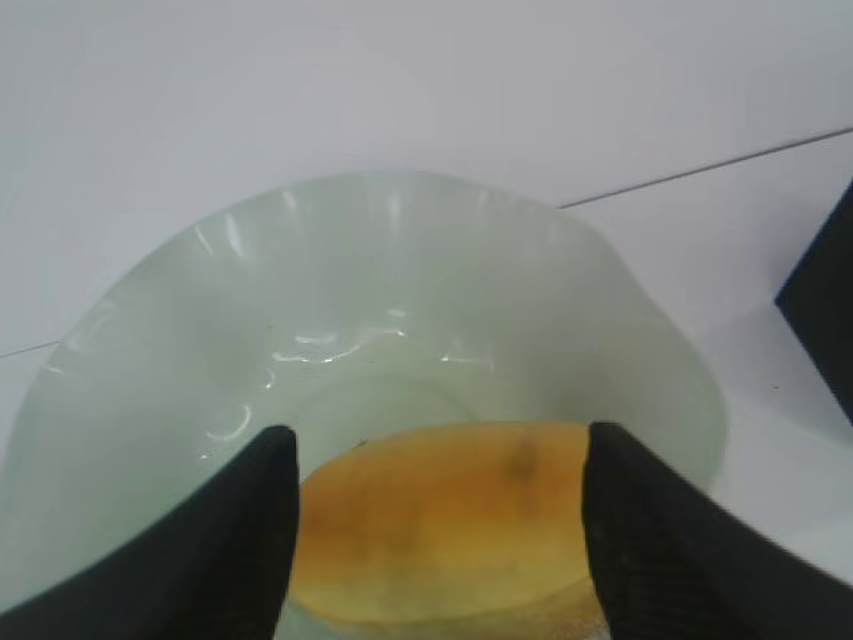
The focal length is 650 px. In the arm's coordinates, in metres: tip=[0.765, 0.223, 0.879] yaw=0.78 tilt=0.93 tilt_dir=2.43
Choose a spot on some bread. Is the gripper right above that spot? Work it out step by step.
Bread: at (440, 535)
Spot straight below the gripper: (458, 535)
Error right in the picture ≈ -0.004 m
Error up in the picture ≈ 0.000 m
Picture right, in the arm's axes = (cos(yaw), sin(yaw)) = (cos(0.78), sin(0.78)) = (0.711, 0.703)
Picture up, in the arm's axes = (-sin(yaw), cos(yaw)) = (-0.703, 0.711)
Move = error right × picture right + error up × picture up = -0.004 × (0.711, 0.703) + 0.000 × (-0.703, 0.711) = (-0.003, -0.003) m
Target = tip + move = (0.765, 0.223) + (-0.003, -0.003) = (0.762, 0.220) m
Distance to move = √((-0.003)² + (-0.003)²) = 0.004 m
Lined up (within 0.02 m)? 0.004 < 0.02, so yes
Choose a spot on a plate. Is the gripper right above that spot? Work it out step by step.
Plate: at (161, 362)
Spot straight below the gripper: (458, 535)
Error right in the picture ≈ -0.104 m
Error up in the picture ≈ 0.065 m
Picture right, in the arm's axes = (cos(yaw), sin(yaw)) = (cos(0.78), sin(0.78)) = (0.711, 0.703)
Picture up, in the arm's axes = (-sin(yaw), cos(yaw)) = (-0.703, 0.711)
Move = error right × picture right + error up × picture up = -0.104 × (0.711, 0.703) + 0.065 × (-0.703, 0.711) = (-0.120, -0.027) m
Target = tip + move = (0.765, 0.223) + (-0.120, -0.027) = (0.645, 0.196) m
Distance to move = √((-0.120)² + (-0.027)²) = 0.123 m
Lined up (within 0.02 m)? 0.123 ≥ 0.02, so no
